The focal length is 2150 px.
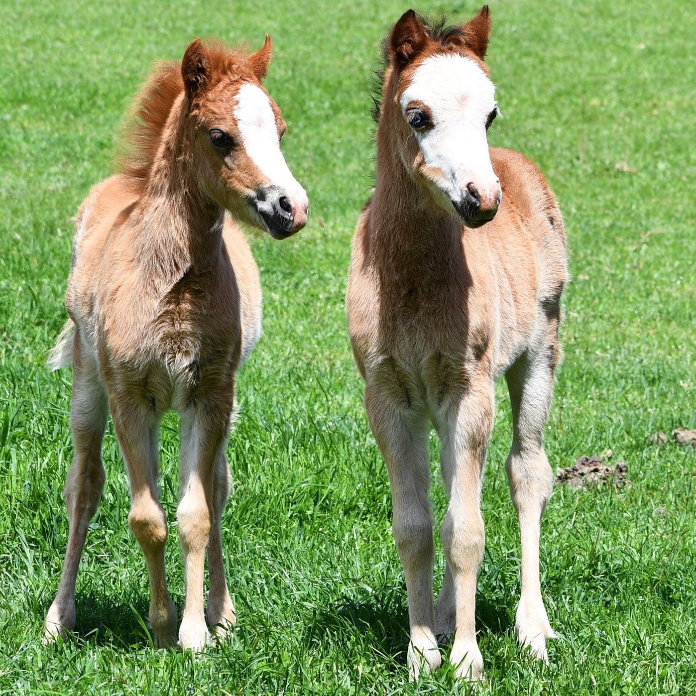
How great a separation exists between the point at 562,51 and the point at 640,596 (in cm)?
2740

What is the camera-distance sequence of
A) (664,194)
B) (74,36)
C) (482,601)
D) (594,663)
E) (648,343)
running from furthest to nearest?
(74,36), (664,194), (648,343), (482,601), (594,663)

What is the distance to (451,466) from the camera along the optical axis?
309 inches

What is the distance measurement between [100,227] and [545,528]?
2506 mm

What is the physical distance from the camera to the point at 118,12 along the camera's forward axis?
125ft

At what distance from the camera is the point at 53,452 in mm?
10283

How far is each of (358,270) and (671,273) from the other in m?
11.4

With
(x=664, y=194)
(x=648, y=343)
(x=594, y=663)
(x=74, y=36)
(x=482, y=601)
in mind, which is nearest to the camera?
(x=594, y=663)

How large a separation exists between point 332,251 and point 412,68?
1174cm

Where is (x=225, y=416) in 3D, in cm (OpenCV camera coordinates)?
(-47, 26, 823)

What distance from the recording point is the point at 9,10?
3757 centimetres

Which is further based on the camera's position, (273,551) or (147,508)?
(273,551)

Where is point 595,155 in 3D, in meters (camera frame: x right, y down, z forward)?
(3.09, -2.40, 26.79)

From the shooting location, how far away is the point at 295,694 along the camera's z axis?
7034 millimetres

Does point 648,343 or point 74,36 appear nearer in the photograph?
point 648,343

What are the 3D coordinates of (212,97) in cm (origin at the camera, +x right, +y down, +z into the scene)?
(-49, -91, 781)

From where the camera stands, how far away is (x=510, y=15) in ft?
130

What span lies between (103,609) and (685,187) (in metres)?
16.8

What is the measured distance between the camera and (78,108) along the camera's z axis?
27.8 meters

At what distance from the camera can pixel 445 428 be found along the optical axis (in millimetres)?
7833

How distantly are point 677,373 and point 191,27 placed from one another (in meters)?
23.0

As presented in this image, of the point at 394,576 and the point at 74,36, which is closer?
the point at 394,576

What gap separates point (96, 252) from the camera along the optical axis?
9.16 m
